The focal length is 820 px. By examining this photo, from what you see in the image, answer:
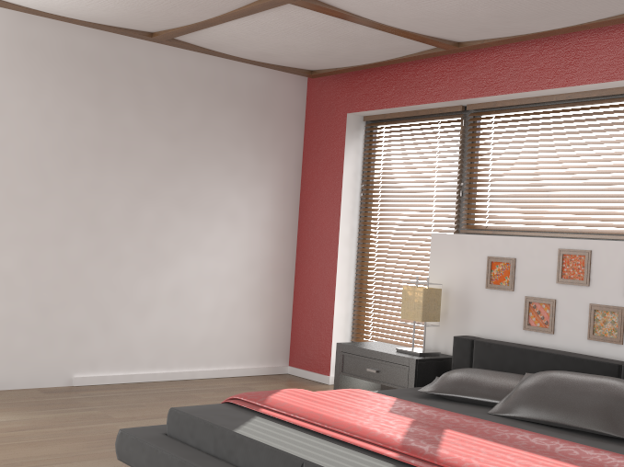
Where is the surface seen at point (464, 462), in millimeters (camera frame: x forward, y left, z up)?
(2867, -522, -791)

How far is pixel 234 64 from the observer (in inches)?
246

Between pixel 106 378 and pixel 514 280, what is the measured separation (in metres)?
2.80

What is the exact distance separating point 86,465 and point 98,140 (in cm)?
255

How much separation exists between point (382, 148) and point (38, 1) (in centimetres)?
288

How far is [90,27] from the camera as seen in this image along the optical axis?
16.8 feet

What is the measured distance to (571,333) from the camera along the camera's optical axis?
4.72 metres

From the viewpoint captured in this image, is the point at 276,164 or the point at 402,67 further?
the point at 276,164

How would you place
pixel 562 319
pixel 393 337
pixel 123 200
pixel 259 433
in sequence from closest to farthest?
1. pixel 259 433
2. pixel 562 319
3. pixel 123 200
4. pixel 393 337

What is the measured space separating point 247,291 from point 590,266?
271cm

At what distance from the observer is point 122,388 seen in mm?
5510

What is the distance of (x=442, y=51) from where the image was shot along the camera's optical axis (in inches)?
209

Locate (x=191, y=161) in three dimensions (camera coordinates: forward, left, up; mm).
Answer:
(6019, 893, 538)

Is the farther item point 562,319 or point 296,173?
point 296,173

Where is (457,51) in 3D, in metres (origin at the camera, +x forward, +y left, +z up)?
(5.26, -0.92, 1.16)

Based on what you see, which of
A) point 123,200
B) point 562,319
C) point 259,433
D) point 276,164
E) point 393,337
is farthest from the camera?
point 276,164

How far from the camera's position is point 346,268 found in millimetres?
6403

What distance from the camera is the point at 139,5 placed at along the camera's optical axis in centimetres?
442

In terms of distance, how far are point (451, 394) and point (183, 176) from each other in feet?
8.86

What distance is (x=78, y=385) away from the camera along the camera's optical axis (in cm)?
546

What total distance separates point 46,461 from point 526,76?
3566 millimetres

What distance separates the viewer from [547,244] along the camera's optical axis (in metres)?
4.86

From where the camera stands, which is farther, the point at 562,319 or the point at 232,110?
the point at 232,110
